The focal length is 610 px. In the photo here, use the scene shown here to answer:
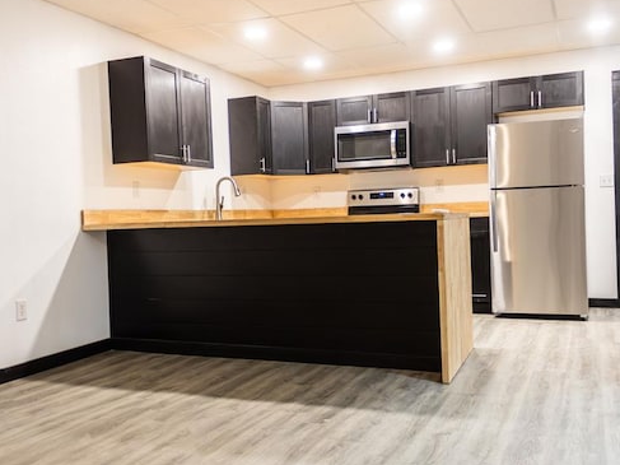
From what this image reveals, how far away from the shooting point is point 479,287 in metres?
5.44

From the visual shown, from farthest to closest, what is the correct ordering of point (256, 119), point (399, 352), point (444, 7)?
point (256, 119), point (444, 7), point (399, 352)

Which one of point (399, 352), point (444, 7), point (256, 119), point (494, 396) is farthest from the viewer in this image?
point (256, 119)

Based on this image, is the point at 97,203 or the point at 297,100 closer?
the point at 97,203

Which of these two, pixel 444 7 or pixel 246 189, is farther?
pixel 246 189

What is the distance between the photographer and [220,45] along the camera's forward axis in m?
5.07

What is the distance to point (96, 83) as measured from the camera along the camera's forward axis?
4318 mm

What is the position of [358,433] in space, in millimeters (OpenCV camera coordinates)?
(199, 829, 2518)

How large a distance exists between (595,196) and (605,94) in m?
0.92

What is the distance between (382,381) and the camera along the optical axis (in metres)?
3.29

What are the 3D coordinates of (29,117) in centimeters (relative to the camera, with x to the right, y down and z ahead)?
(-174, -71, 378)

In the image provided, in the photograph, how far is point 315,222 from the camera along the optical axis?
355cm

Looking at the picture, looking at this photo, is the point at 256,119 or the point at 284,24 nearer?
the point at 284,24

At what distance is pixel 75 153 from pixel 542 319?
12.8 ft

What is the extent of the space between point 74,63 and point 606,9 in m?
3.81

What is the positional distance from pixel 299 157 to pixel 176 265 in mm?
2552

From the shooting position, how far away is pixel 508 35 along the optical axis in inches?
199

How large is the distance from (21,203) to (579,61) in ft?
15.9

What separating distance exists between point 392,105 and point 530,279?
2170 millimetres

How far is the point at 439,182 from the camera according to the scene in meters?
6.16

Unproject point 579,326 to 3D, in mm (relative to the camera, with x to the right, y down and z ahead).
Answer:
(2088, 729, 4743)

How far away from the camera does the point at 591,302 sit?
18.4ft

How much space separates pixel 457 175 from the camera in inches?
240
